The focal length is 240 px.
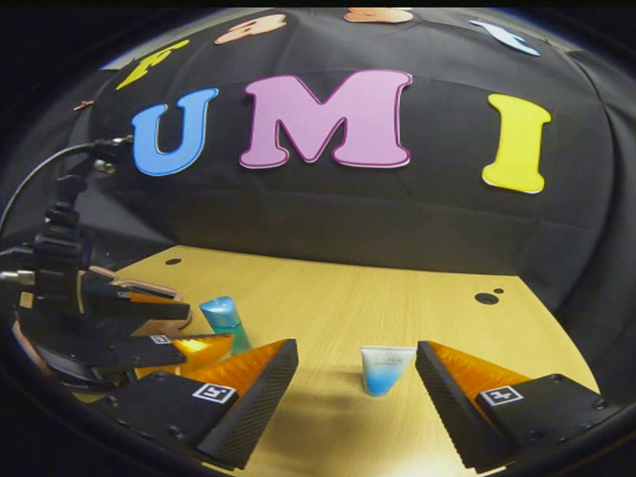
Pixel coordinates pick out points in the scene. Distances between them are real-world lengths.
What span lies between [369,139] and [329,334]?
1.408ft

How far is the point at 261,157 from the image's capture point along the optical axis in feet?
1.718

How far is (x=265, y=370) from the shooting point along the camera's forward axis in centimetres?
10.1

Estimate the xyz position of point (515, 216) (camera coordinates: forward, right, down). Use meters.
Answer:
(0.413, 0.464, -0.080)

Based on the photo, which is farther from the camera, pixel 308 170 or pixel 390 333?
pixel 308 170

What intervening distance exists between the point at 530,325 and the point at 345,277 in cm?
43.6

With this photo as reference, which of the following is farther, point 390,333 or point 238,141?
point 238,141

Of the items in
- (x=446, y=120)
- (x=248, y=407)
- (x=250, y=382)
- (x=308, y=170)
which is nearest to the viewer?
(x=248, y=407)

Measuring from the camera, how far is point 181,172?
23.61 inches

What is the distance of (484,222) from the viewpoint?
1.482 feet

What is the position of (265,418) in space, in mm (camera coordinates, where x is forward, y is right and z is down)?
(74, -30, 90)

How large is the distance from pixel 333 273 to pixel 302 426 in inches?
15.97

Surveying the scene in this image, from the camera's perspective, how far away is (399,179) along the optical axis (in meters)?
0.470

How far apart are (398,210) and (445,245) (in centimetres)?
15.5

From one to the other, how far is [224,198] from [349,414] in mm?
620

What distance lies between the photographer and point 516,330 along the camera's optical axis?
280mm

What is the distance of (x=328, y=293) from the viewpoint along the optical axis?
18.26 inches

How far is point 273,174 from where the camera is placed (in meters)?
0.540

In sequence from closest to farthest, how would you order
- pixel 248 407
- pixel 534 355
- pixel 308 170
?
pixel 248 407 < pixel 534 355 < pixel 308 170

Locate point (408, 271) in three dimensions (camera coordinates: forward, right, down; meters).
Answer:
(0.552, 0.223, 0.090)

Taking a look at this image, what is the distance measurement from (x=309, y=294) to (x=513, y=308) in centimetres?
44.5

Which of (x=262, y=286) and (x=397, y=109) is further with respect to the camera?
(x=262, y=286)

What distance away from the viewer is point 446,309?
382 mm
